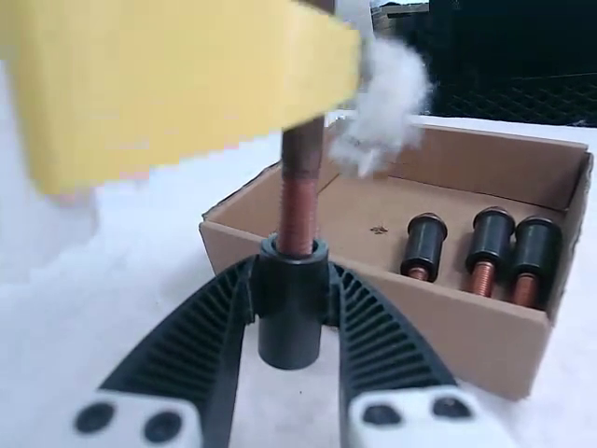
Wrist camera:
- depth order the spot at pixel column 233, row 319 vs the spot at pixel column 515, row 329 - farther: the spot at pixel column 515, row 329
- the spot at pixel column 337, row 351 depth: 19.4 centimetres
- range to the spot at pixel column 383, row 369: 8.7 centimetres
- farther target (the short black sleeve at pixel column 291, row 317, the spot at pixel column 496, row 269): the spot at pixel column 496, row 269
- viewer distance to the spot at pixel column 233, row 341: 9.9 centimetres
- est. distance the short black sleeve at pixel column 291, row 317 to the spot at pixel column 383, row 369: 3.7 centimetres
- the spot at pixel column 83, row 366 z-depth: 20.8 centimetres
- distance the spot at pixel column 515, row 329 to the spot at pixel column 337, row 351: 8.1 centimetres
